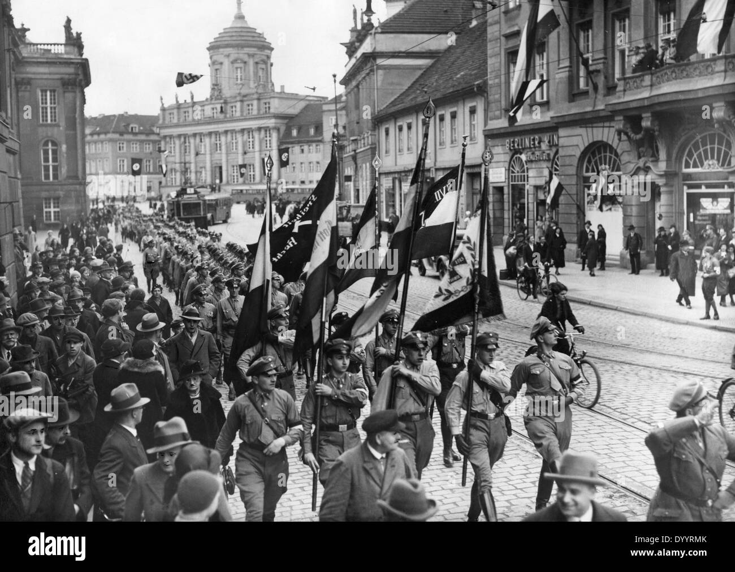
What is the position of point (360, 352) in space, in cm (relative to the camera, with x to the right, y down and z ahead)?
(-7, 67, 923)

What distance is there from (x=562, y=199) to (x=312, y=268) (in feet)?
73.1

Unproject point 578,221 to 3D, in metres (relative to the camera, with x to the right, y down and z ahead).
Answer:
(6.81, -2.08, 29.30)

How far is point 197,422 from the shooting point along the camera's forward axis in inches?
302

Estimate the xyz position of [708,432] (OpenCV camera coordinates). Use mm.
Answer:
(2300, 989, 6117)

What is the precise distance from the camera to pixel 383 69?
37.5 m

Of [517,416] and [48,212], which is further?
[48,212]

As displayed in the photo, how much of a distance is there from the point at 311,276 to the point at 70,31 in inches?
437

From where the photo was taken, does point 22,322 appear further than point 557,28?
No

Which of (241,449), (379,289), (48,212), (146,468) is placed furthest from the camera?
(48,212)

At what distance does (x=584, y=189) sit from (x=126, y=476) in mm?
24879

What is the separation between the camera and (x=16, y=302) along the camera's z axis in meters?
17.0

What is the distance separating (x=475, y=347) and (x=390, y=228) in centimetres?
1660

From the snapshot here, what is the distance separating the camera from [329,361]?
25.2ft

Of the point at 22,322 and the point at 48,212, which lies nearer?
the point at 22,322

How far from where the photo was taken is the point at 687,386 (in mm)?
6207

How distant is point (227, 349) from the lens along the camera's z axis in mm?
12484

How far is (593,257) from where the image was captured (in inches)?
1054

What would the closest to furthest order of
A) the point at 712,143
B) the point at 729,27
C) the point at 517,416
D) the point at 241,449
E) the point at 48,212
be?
the point at 241,449, the point at 517,416, the point at 729,27, the point at 712,143, the point at 48,212

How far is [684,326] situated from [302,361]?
853 cm

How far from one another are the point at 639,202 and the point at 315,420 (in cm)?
2160

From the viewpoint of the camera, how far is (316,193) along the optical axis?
926 cm

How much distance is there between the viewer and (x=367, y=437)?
585cm
